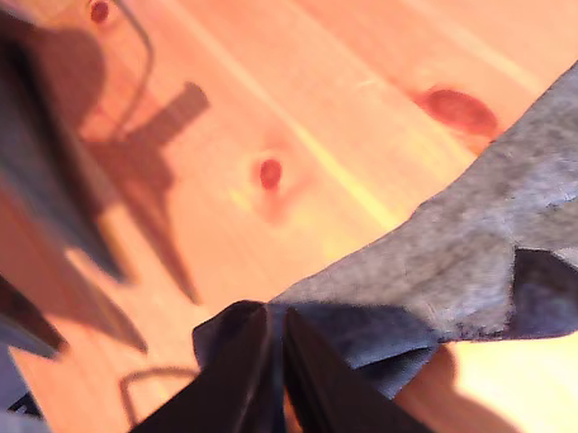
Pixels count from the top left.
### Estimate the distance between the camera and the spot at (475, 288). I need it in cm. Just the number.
22.9

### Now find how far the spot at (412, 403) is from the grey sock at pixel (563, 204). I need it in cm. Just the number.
10.3

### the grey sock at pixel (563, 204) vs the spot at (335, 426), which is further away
grey sock at pixel (563, 204)

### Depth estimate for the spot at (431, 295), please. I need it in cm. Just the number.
22.8

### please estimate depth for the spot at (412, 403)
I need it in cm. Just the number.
23.7

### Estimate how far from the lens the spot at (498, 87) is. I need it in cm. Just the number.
27.7

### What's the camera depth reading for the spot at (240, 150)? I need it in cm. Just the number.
29.3

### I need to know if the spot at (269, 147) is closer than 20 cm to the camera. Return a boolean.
false

